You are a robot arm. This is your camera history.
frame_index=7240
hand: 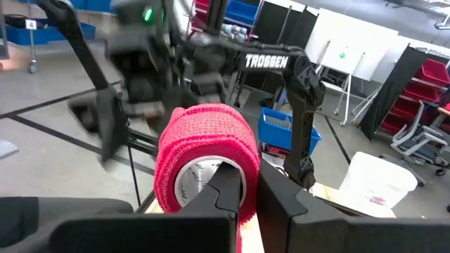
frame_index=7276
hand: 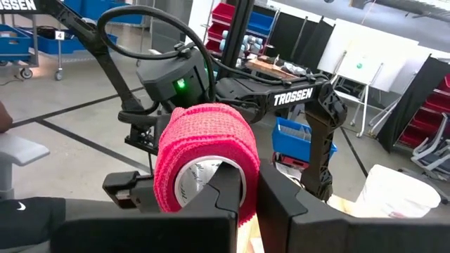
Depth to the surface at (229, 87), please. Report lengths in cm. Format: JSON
{"answer_cm": 33}

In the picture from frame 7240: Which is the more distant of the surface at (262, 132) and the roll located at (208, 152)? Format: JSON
{"answer": "surface at (262, 132)"}

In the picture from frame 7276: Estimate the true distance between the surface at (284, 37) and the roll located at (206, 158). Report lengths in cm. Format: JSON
{"answer_cm": 443}

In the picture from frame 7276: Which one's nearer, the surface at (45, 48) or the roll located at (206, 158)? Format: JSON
{"answer": "roll located at (206, 158)"}

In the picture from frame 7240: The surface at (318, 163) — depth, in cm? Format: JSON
{"answer_cm": 280}

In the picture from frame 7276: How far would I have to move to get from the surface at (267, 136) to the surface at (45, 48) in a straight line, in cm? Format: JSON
{"answer_cm": 311}

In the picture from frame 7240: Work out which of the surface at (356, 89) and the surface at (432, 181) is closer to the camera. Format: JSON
{"answer": "surface at (432, 181)"}

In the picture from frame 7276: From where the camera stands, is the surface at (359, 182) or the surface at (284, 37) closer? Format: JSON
{"answer": "surface at (359, 182)"}

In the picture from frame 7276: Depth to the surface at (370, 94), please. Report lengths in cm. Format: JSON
{"answer_cm": 455}

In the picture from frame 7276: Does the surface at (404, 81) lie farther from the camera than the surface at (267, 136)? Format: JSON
{"answer": true}

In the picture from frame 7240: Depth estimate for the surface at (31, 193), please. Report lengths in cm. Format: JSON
{"answer_cm": 144}

